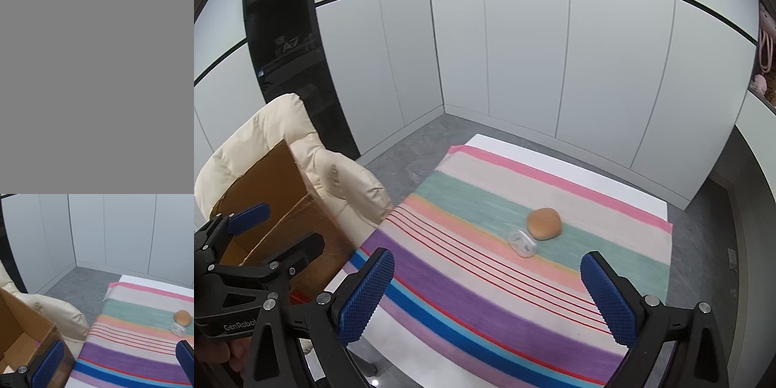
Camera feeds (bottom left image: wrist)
Query: Give the depth of the striped cloth at (142, 360) relative to the camera.
Result: 29 cm
Query: In the actual world, pixel (77, 338) is how far from the striped cloth at (142, 360)?
Result: 22 cm
Query: Checking: how far is pixel (77, 338) from my camera right now?
Result: 41 cm
Query: Say the depth of pixel (78, 345).
Result: 40 cm
